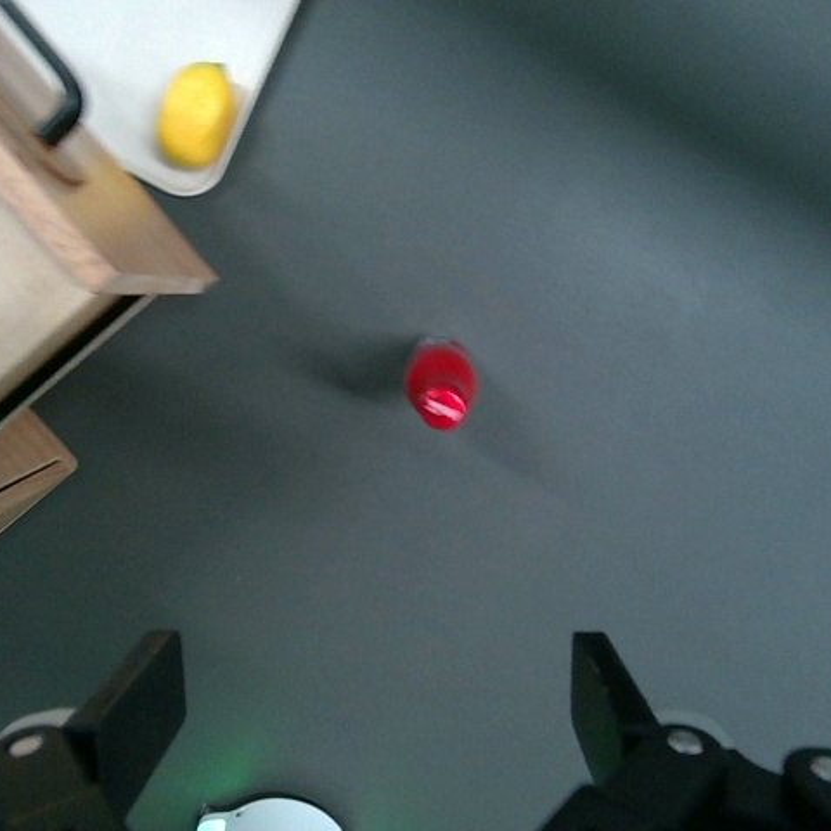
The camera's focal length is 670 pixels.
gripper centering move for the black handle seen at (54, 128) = 14.9 centimetres left and 16.1 centimetres up
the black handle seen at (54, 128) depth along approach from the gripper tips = 15.8 centimetres
